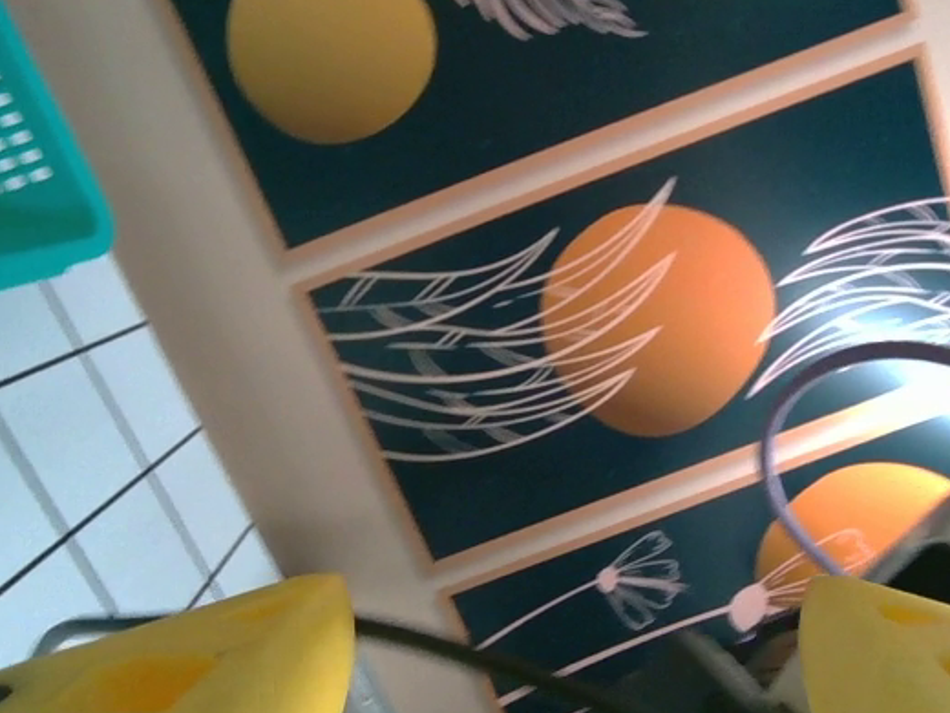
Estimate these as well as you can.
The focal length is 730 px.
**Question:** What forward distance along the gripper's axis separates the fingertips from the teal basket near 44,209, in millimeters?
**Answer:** Estimated 328 mm.

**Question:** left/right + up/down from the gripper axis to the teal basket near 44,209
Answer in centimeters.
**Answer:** Shift 29.8 cm to the left and 3.9 cm down.

